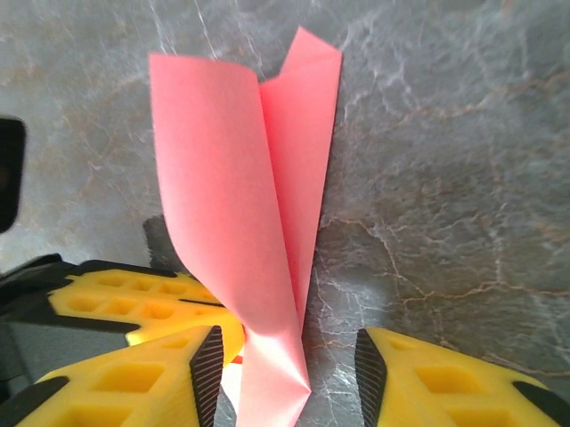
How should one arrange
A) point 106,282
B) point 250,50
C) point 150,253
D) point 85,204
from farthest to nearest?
1. point 85,204
2. point 150,253
3. point 106,282
4. point 250,50

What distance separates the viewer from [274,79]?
0.307 ft

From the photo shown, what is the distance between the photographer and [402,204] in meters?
0.084

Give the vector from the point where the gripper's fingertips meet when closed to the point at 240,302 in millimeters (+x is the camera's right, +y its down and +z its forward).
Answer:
(-15, -8, 9)

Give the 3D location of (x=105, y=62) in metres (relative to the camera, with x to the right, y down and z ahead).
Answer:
(-0.075, -0.061, 0.141)

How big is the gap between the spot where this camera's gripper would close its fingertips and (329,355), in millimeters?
26

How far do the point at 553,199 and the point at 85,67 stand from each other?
6.85 inches

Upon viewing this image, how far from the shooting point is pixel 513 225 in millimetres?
71

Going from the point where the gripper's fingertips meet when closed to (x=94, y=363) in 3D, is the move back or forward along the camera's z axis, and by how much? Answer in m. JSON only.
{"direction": "back", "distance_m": 0.024}

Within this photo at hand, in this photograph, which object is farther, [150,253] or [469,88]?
[150,253]

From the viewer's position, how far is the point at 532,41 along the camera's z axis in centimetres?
6.1

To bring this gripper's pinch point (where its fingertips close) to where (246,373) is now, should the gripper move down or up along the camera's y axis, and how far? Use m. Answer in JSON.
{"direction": "down", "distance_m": 0.024}

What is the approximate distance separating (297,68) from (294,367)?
92mm

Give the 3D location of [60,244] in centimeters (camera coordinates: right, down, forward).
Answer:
(-15.6, 2.3, 23.5)

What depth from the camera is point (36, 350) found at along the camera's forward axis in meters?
0.101

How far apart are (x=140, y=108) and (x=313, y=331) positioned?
106 millimetres

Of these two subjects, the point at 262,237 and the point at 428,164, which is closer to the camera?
the point at 428,164

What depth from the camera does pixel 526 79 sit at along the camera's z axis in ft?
0.206

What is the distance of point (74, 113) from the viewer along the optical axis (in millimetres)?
170

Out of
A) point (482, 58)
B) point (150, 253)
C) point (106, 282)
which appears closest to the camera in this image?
point (482, 58)

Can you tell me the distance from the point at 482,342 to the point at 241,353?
8.1 cm

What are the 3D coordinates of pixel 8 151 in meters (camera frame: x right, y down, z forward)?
(-0.100, -0.021, 0.123)

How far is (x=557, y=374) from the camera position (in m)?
0.074

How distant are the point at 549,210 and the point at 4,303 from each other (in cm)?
15.7

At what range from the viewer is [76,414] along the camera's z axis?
5.8 centimetres

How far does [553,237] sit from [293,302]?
6.8 cm
